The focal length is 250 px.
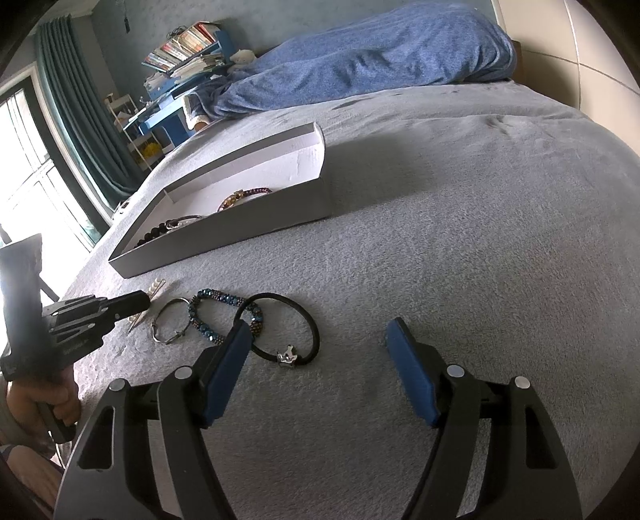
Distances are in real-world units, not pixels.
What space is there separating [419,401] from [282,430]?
68 millimetres

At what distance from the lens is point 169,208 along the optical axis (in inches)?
14.64

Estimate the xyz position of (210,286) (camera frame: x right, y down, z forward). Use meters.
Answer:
(-0.087, 0.020, 0.189)

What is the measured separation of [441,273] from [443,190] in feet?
0.30

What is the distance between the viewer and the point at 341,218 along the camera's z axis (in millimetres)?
197

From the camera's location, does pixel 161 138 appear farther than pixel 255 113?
Yes

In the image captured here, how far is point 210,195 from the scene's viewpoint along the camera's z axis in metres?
0.33

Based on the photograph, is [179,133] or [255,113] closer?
[255,113]

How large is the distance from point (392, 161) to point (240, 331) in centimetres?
23.3

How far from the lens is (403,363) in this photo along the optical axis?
3.46 inches

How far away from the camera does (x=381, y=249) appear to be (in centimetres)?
16.0

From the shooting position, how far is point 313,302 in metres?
0.15

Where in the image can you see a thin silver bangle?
(170, 320)

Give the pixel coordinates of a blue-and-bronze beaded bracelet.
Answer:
[224, 315]

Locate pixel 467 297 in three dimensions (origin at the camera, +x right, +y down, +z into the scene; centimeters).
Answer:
(8.2, 1.9, 11.6)

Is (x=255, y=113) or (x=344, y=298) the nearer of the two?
(x=344, y=298)

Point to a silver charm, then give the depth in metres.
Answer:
(287, 357), 0.125 metres

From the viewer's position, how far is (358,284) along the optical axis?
0.15 meters

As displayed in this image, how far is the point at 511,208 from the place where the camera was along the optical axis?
145mm

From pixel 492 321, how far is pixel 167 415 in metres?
0.14
